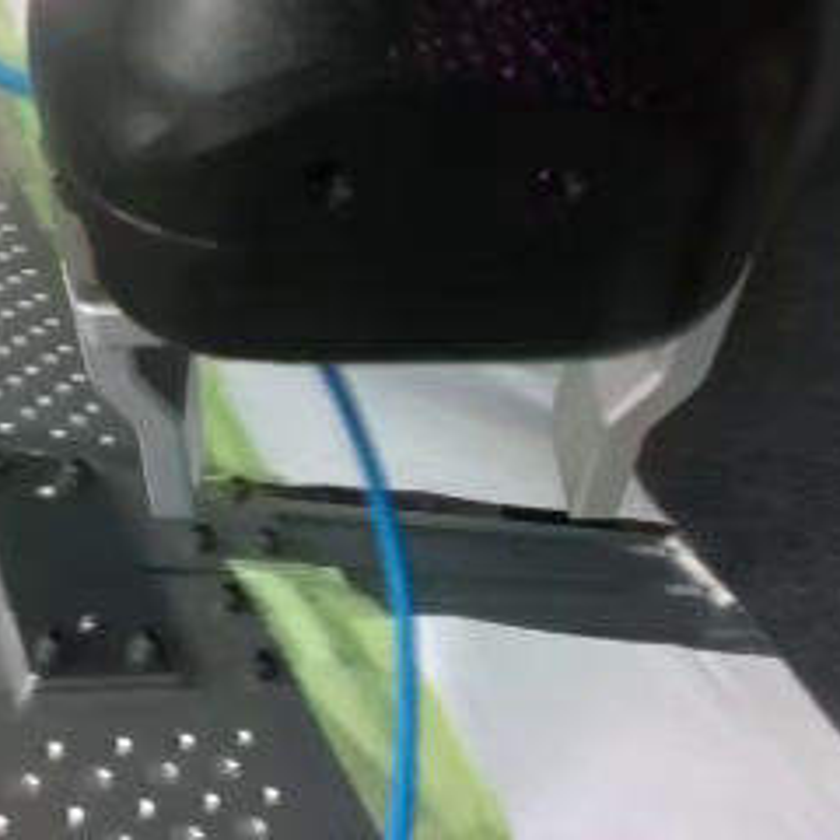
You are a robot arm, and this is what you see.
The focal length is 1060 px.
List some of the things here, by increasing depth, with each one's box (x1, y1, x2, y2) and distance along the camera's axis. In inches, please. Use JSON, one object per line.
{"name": "green tape", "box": [231, 560, 511, 840], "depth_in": 14.3}
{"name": "green tape", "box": [196, 357, 273, 483], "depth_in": 17.5}
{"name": "white paper sheet", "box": [220, 360, 662, 522], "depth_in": 22.8}

